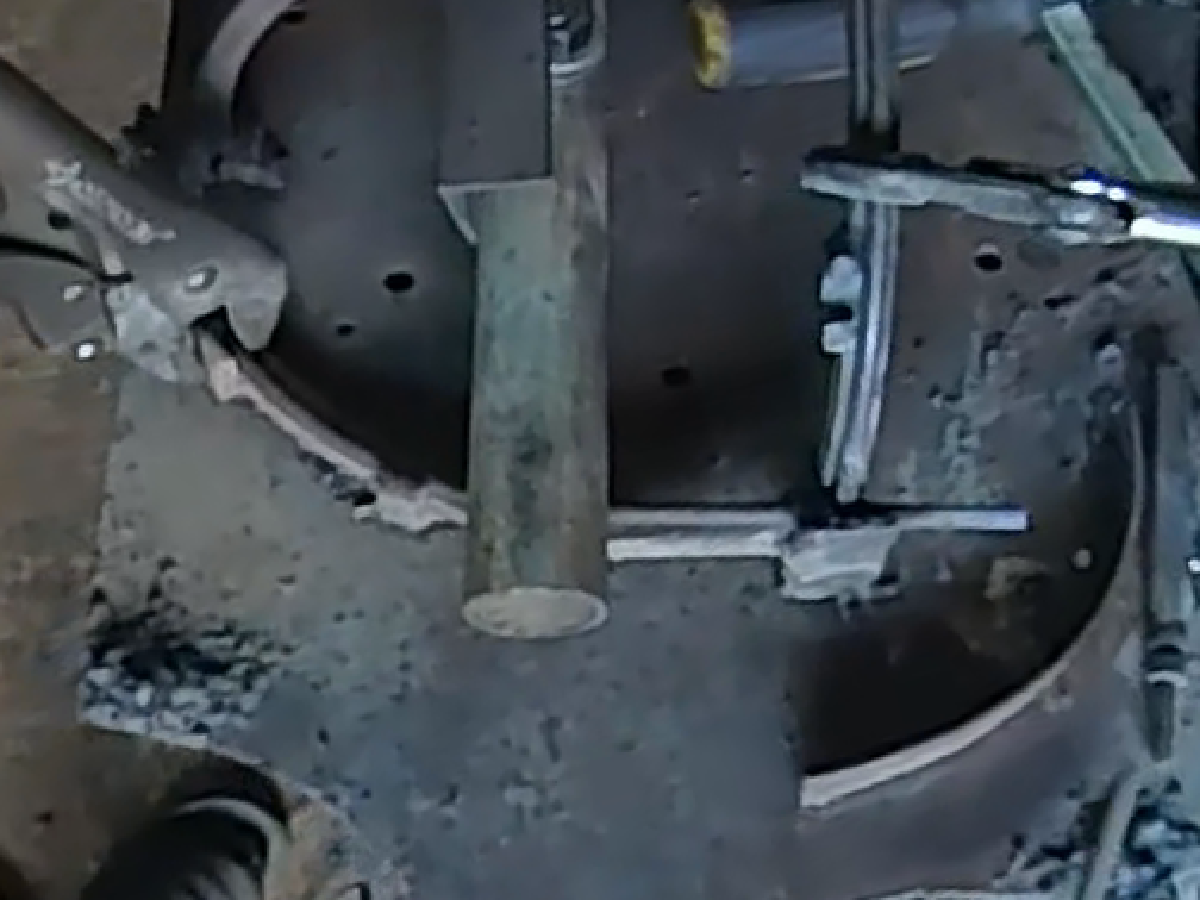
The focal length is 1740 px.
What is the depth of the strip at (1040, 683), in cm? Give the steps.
Edges: (1143, 427), (799, 809)
True size ≈ 12.6 cm
Size in pixels = sqrt((1143 - 799)^2 + (809 - 427)^2) = 514 px
Depth = focal length * true size / size in pixels = 1740 * 12.6 / 514 = 42.7 cm
